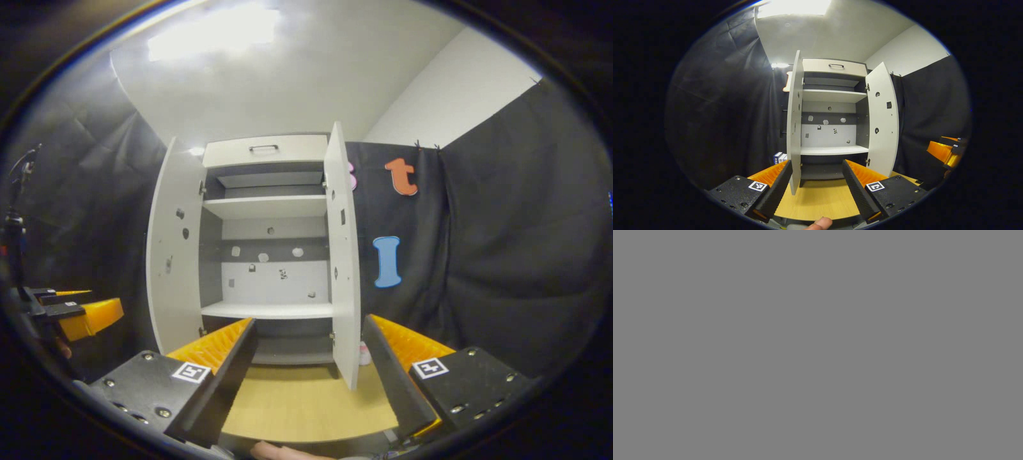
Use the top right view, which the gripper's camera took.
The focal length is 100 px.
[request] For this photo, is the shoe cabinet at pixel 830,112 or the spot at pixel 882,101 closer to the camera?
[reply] The spot at pixel 882,101.
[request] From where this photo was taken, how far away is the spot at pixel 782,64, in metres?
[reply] Roughly 1.13 metres.
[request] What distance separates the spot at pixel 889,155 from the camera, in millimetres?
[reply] Roughly 374 millimetres.
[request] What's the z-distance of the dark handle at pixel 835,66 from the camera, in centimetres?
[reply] Roughly 67 centimetres.
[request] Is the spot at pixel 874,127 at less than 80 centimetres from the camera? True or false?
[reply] True.
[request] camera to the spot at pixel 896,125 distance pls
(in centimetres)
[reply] Roughly 36 centimetres.
